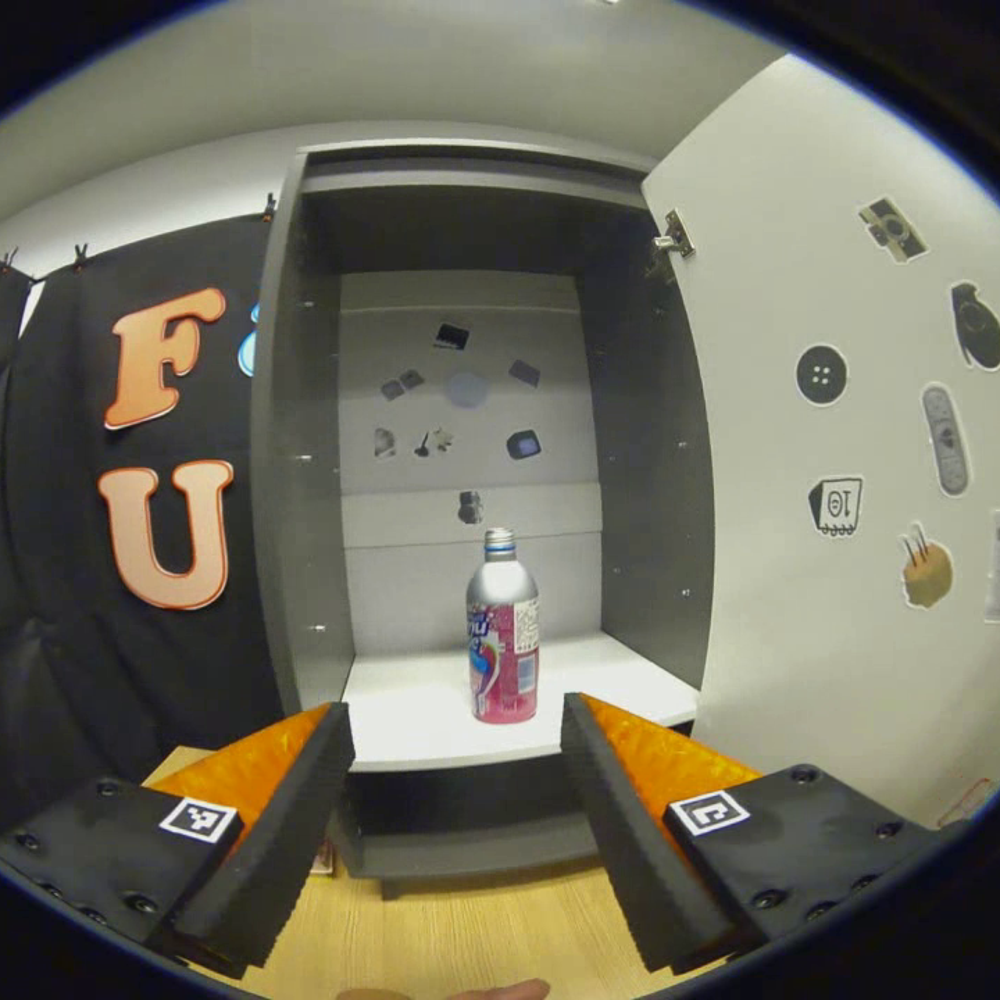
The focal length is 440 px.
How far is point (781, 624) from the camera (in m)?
0.249
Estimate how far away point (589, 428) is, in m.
0.618
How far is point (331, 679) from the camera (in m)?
0.398
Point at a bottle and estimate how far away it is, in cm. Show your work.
Position in the image: (503, 588)
Edge pixels: (468, 625), (536, 625)
Apparent size = 536 - 468 = 68 px
Physical size: about 5.9 cm
Distance from the camera = focal length * physical size / apparent size = 440 * 5.9 / 68 = 38.2 cm
